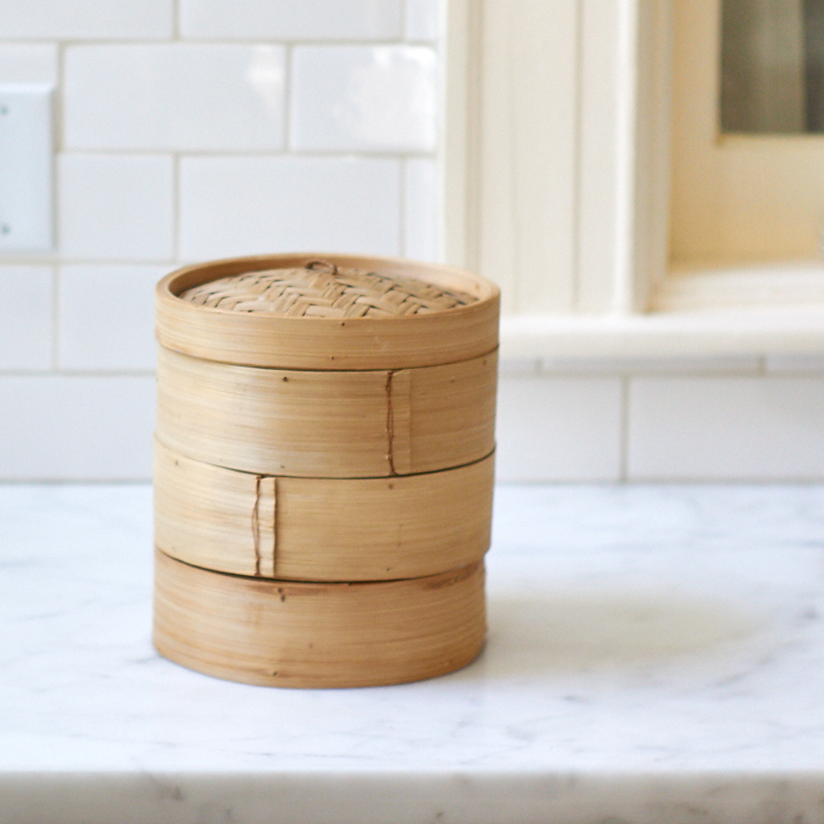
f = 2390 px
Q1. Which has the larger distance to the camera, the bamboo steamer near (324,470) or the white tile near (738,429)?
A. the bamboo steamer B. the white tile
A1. B

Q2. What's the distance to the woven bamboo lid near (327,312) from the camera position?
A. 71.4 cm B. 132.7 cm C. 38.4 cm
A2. B

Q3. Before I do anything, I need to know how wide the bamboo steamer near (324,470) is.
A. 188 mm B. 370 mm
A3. A

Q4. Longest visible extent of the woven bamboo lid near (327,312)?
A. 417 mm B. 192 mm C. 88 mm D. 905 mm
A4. B

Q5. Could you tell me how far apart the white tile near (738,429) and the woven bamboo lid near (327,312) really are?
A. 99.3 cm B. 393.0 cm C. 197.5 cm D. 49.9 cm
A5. D

